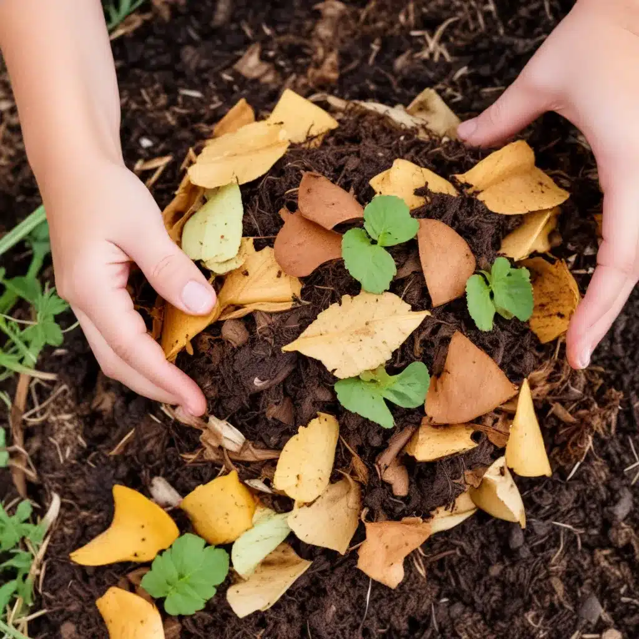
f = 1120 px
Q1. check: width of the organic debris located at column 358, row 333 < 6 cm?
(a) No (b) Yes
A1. b

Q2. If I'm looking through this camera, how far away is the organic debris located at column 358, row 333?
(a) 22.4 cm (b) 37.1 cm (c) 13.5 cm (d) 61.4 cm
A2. d

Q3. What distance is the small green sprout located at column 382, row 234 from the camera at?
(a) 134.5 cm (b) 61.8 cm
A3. b

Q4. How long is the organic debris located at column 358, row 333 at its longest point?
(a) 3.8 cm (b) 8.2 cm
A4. b

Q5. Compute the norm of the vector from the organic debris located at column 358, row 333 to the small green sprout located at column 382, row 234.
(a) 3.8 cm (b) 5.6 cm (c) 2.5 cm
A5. b

